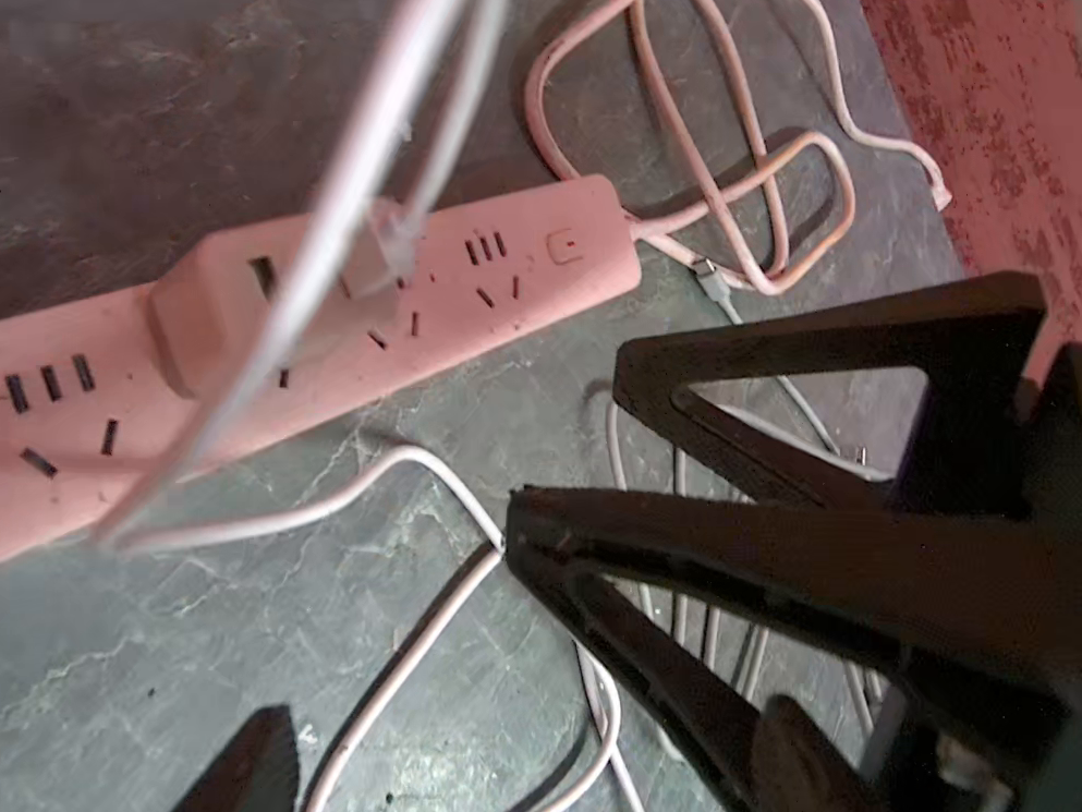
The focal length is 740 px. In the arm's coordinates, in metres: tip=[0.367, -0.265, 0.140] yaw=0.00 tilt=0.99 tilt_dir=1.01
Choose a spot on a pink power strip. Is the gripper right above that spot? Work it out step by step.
Pink power strip: at (20, 414)
Going straight down, the gripper lands at: (216, 658)
Error right in the picture ≈ -0.054 m
Error up in the picture ≈ 0.048 m
Picture right, in the arm's axes = (cos(yaw), sin(yaw)) = (cos(0.00), sin(0.00)) = (1.000, 0.000)
Picture up, in the arm's axes = (-sin(yaw), cos(yaw)) = (0.000, 1.000)
Move = error right * picture right + error up * picture up = -0.054 * (1.000, 0.000) + 0.048 * (0.000, 1.000) = (-0.054, 0.048) m
Target = tip + move = (0.367, -0.265) + (-0.054, 0.048) = (0.313, -0.217) m
Distance to move = sqrt((-0.054)^2 + 0.048^2) = 0.072 m
Lined up (within 0.02 m)? 0.072 >= 0.02, so no
